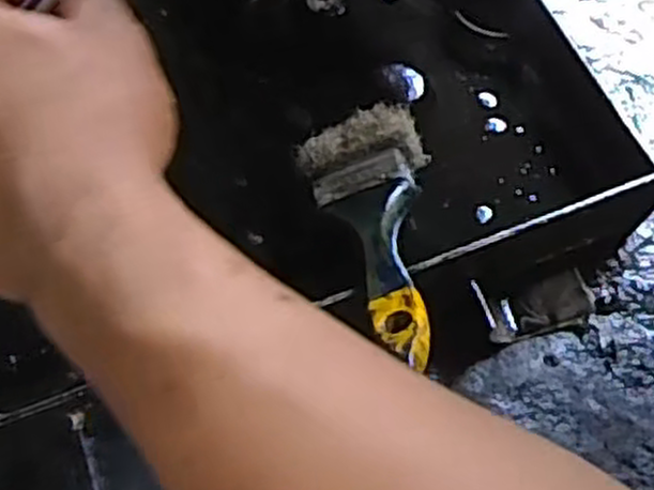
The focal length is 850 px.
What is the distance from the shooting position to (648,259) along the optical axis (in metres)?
0.439

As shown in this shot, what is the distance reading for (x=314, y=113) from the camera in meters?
0.465

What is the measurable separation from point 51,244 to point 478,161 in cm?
27.8

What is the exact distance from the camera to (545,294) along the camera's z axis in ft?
1.400

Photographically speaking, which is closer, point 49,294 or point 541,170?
point 49,294

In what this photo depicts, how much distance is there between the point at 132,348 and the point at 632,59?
398 mm

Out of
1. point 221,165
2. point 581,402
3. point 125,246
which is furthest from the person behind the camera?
point 221,165

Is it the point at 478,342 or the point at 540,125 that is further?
the point at 540,125

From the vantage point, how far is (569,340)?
41.6 centimetres

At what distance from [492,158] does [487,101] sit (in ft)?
0.120

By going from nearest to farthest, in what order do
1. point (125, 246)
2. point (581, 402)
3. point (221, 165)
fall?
point (125, 246)
point (581, 402)
point (221, 165)

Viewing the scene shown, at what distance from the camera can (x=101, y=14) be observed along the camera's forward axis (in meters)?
0.284

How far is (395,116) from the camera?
0.426 meters

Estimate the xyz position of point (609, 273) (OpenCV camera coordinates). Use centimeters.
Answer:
(14.6, 1.5, 43.5)

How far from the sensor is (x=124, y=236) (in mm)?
221

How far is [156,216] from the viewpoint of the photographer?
22.9 cm

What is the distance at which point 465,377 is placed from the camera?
0.406m

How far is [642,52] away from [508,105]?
0.337 ft

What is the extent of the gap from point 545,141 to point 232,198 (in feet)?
0.557

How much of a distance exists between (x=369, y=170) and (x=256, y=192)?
0.215 ft

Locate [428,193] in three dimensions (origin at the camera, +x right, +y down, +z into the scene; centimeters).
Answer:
(5.4, -2.7, 44.9)

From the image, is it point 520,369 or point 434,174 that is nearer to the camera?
point 520,369

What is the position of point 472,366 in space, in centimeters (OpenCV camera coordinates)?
(7.1, 5.9, 40.9)
